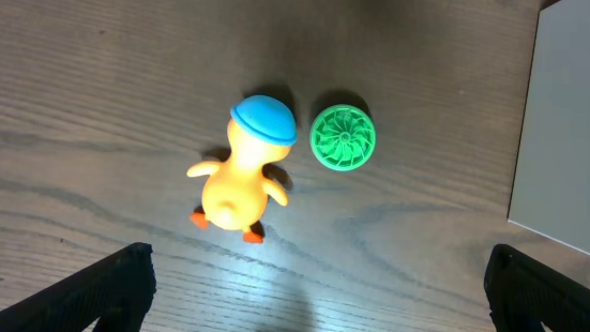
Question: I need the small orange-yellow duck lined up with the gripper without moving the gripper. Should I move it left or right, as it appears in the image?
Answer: right

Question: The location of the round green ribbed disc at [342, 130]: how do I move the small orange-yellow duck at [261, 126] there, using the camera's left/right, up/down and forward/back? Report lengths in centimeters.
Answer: 5.9 cm to the right / 0.2 cm down / 2.2 cm forward

